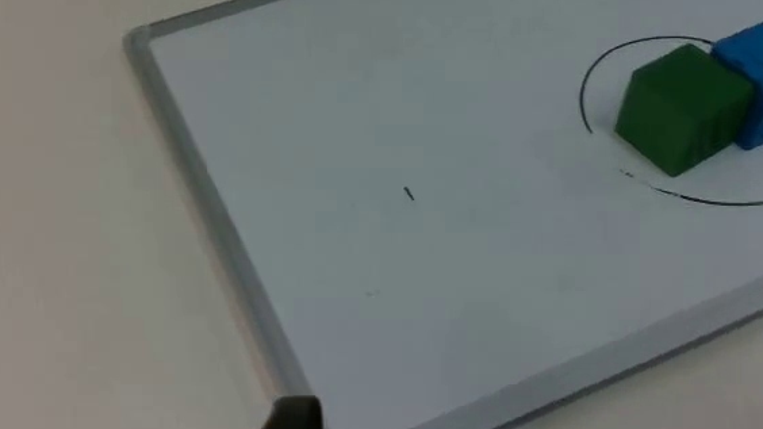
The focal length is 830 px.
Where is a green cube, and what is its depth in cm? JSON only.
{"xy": [686, 103], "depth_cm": 47.3}
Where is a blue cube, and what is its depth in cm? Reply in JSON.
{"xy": [744, 52], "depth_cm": 49.6}
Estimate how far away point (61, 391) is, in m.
0.433
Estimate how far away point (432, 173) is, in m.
0.517
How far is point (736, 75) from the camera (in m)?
0.487
